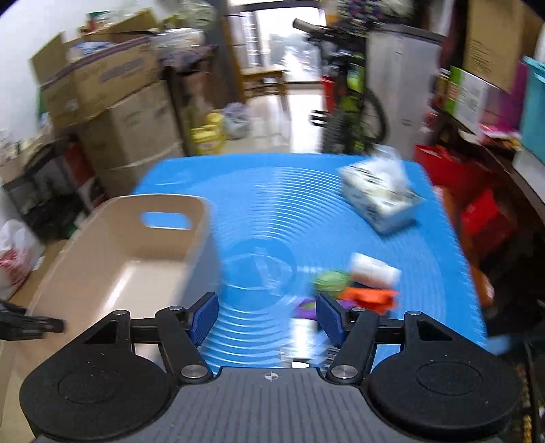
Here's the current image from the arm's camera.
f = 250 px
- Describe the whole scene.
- A blue tabletop holds an open beige container on the left and a cluster of small colourful items near the black gripper fingers. A white box-like object sits farther back on the table. Behind it is a cluttered room with stacked cardboard boxes, a bicycle and assorted belongings.
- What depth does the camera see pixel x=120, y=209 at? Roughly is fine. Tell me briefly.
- I'd estimate 33 centimetres.
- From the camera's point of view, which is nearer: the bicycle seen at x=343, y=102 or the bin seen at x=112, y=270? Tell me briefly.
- the bin
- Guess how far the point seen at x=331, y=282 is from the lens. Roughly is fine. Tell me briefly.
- The point seen at x=331, y=282 sits about 30 centimetres away.
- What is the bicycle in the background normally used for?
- Riding from place to place.
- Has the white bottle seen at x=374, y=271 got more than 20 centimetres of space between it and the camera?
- Yep
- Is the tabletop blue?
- Yes, the tabletop is blue.
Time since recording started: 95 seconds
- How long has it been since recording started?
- It has been 95 seconds since recording started.
